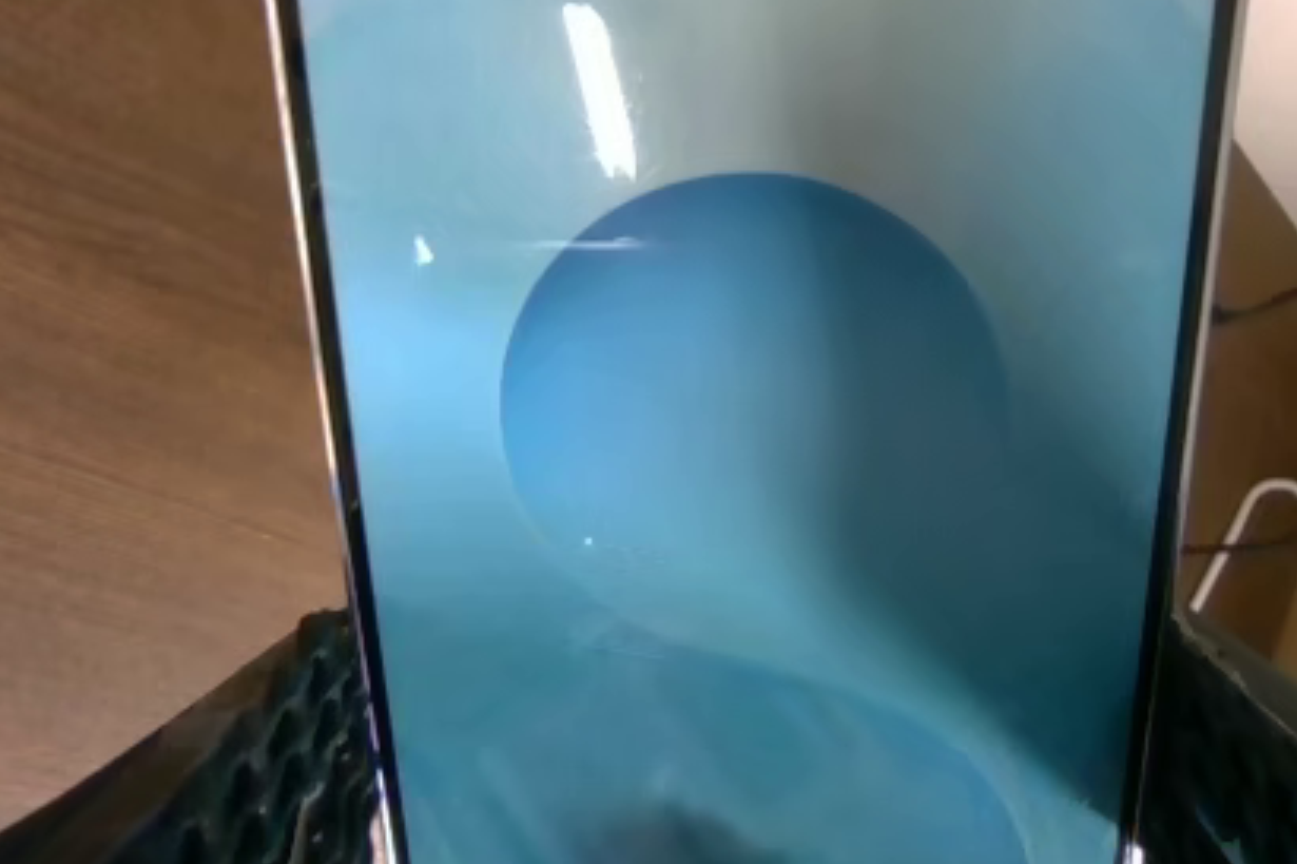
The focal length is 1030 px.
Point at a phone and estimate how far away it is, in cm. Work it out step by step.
Pixel: (754, 61)
Edge pixels: (313, 334), (1199, 329)
Apparent size = √((1199 - 313)² + (334 - 329)²) = 886 px
Actual size ≈ 7.2 cm
Distance from the camera = focal length × actual size / apparent size = 1030 × 7.2 / 886 = 8.4 cm
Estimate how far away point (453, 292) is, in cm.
8.3
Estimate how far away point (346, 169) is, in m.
0.080
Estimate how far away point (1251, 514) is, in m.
0.865
